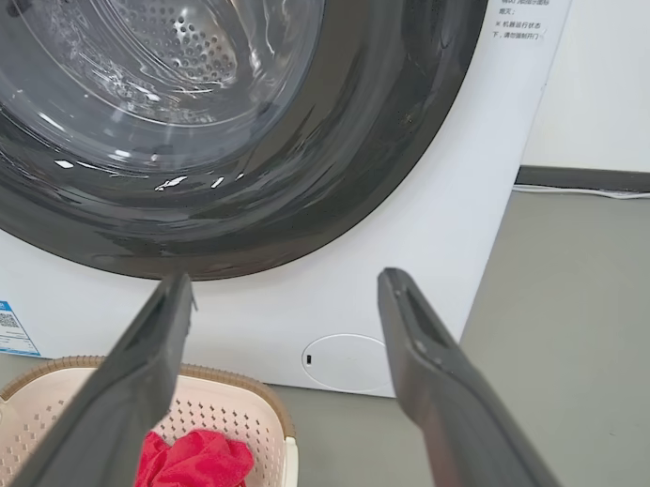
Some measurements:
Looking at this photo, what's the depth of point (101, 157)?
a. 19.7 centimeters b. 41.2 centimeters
b
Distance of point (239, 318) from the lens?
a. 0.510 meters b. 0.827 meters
a
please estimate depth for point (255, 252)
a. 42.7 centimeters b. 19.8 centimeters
a
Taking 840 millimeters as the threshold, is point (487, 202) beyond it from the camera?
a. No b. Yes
a
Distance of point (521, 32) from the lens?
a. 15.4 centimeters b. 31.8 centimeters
b
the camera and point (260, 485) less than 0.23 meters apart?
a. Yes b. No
b
